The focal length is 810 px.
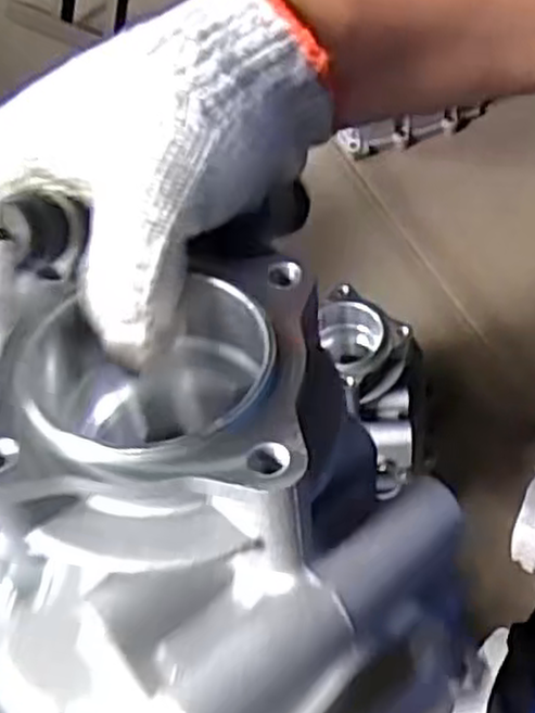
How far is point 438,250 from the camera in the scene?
108.1 centimetres

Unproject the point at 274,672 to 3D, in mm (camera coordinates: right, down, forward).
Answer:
(2, 91, 224)

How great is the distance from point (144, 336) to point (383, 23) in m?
0.121

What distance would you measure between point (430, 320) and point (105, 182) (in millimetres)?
907

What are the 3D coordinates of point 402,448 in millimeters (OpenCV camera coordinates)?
(121, 83, 709)

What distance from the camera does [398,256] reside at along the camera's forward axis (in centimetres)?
108.2

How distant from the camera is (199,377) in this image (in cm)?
28.8

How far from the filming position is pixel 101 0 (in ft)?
4.609

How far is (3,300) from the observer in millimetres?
270

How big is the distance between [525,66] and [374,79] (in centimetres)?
6.8

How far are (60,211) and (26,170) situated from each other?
0.015 metres

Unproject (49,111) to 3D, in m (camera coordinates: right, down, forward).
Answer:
(-0.061, -0.068, 0.262)

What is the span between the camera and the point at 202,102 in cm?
24.2

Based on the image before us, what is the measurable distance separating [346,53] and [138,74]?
0.065 meters

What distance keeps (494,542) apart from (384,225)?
1.395 feet

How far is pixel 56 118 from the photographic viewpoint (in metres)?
0.259

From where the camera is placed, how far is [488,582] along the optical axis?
0.897 metres

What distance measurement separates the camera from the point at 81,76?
266 mm
